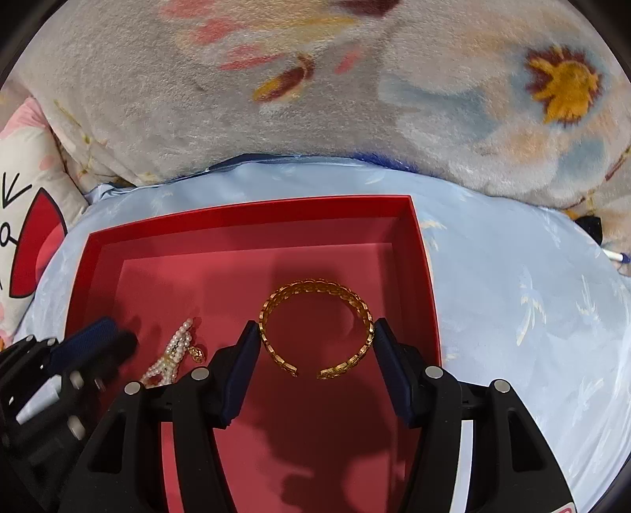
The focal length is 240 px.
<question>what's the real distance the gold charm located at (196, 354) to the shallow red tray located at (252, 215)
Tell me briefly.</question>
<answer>96 mm or so.</answer>
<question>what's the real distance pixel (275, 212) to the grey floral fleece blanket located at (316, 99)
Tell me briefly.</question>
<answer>94 mm or so.</answer>
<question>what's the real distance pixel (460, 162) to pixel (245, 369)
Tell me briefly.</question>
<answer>208 mm or so.</answer>
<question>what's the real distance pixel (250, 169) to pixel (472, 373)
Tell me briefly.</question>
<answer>245 mm or so.</answer>
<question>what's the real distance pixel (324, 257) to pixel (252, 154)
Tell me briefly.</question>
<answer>136 mm or so.</answer>
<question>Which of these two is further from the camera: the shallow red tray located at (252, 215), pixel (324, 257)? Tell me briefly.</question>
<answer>Probably pixel (324, 257).</answer>
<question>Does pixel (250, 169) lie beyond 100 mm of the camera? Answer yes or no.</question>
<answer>Yes</answer>
